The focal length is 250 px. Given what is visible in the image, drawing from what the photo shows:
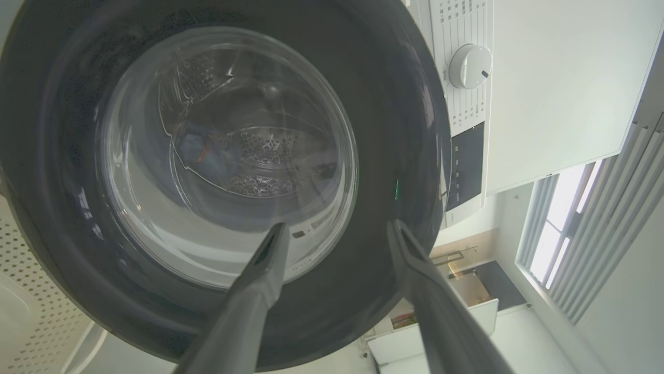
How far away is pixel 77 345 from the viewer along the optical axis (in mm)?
370
